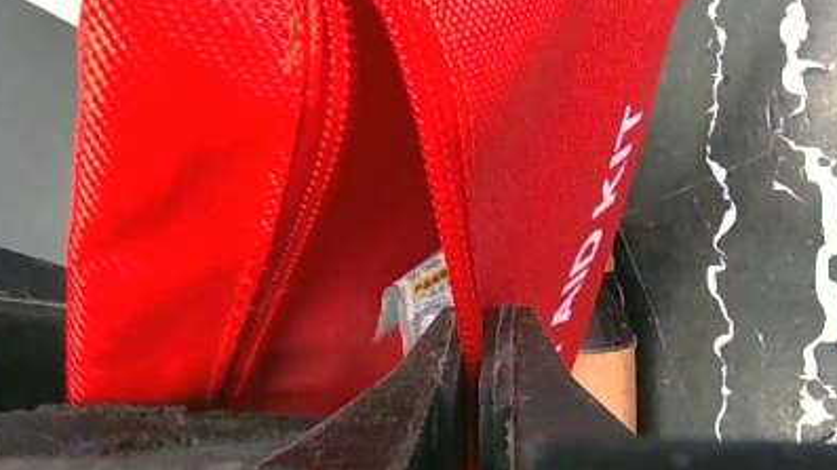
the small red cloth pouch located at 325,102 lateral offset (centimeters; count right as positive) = -1.7
